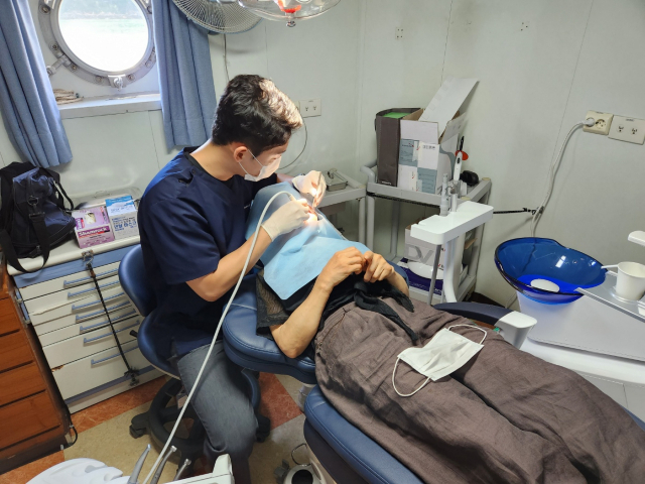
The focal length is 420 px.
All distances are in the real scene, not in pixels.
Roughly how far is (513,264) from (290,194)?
73 cm

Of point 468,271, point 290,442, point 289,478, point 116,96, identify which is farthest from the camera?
point 468,271

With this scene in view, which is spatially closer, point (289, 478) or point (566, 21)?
point (289, 478)

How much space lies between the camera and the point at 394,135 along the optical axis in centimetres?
198

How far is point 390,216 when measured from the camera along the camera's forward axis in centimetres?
270

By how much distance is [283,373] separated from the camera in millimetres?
1072

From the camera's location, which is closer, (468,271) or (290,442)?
(290,442)

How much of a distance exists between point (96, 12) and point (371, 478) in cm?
217

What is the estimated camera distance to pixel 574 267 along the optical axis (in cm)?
125

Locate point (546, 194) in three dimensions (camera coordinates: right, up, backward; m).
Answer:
(1.05, 0.22, -1.95)

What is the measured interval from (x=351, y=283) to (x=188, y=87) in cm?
126

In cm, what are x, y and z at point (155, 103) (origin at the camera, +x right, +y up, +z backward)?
(-75, 62, -187)

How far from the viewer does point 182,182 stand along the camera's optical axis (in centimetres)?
115

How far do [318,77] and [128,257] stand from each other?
1527 mm

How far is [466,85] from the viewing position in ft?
6.64

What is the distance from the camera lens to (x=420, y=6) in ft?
6.98

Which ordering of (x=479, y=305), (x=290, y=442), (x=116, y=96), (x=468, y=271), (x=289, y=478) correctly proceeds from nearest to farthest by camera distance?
(x=479, y=305) → (x=289, y=478) → (x=290, y=442) → (x=116, y=96) → (x=468, y=271)

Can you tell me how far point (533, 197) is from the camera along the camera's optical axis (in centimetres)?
201

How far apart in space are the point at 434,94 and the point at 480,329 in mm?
1594

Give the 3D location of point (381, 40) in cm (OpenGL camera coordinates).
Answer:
(33, 113, -234)

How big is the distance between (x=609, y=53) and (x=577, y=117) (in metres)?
0.25

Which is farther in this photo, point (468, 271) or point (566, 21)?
point (468, 271)

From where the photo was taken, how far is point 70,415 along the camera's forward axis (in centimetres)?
179
